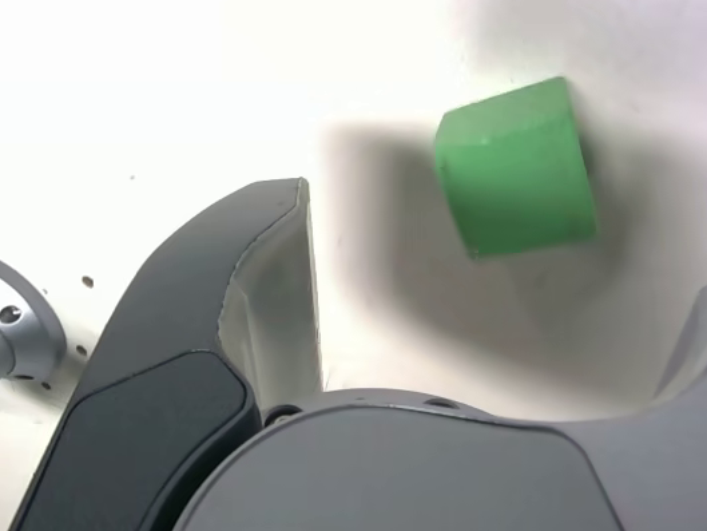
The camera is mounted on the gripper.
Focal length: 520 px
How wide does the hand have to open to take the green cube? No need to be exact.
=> About 40 millimeters, judging by the image.
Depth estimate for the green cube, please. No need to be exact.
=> It's roughly 151 millimeters from the lens.
